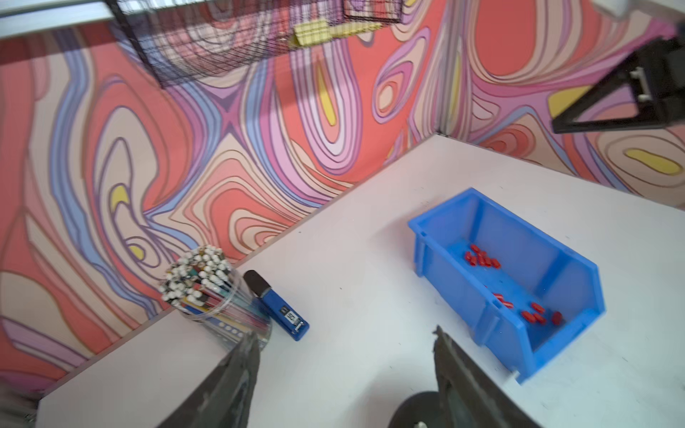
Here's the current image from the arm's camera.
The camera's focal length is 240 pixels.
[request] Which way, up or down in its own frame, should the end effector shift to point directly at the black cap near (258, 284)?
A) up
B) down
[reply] B) down
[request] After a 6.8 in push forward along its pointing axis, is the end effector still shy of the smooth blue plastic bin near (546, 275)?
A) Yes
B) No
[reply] A) Yes
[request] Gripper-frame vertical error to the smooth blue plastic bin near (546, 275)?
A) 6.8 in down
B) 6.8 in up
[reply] A) 6.8 in down
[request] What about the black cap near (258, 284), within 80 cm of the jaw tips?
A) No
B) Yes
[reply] B) Yes
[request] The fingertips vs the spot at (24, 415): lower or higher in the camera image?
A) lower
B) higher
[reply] B) higher
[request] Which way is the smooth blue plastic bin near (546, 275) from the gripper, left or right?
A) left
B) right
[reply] B) right
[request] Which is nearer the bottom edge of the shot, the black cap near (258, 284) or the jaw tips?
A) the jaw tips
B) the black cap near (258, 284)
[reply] A) the jaw tips
